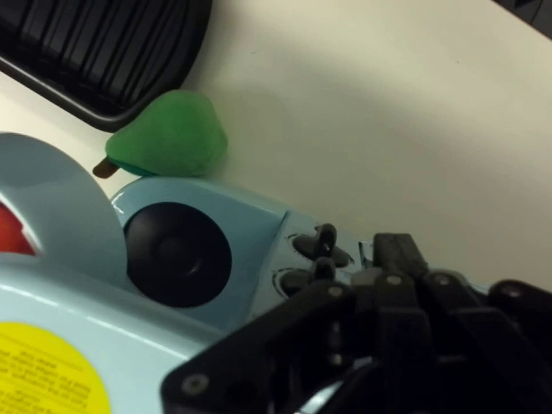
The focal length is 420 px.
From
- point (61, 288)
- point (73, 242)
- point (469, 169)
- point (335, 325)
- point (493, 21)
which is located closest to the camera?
point (335, 325)

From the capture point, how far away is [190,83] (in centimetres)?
33.0

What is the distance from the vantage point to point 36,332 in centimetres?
15.5

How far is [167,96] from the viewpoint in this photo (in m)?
0.286

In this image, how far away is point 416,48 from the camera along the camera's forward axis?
29.7 cm

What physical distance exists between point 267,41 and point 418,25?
10.9cm

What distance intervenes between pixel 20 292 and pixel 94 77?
228 millimetres

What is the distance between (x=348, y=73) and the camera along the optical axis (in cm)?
30.9

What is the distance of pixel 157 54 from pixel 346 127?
150 mm

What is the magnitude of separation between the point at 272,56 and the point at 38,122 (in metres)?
0.196

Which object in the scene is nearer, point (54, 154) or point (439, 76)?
point (54, 154)

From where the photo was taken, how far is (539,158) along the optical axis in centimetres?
30.3

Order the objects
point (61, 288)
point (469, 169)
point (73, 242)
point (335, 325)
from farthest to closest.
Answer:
point (469, 169) → point (73, 242) → point (61, 288) → point (335, 325)

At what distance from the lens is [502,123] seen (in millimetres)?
301

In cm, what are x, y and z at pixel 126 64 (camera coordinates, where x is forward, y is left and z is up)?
(32.8, 11.1, 10.7)

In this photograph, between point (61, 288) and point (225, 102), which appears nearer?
point (61, 288)

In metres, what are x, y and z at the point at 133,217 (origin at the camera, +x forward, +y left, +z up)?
(0.322, 0.104, -0.008)

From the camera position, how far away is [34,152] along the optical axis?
0.638ft

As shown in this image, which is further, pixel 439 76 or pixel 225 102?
pixel 225 102

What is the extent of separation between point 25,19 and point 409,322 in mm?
360

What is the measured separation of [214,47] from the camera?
32.0cm

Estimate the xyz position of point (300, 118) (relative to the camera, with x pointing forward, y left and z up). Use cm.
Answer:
(32.4, -1.9, 6.8)
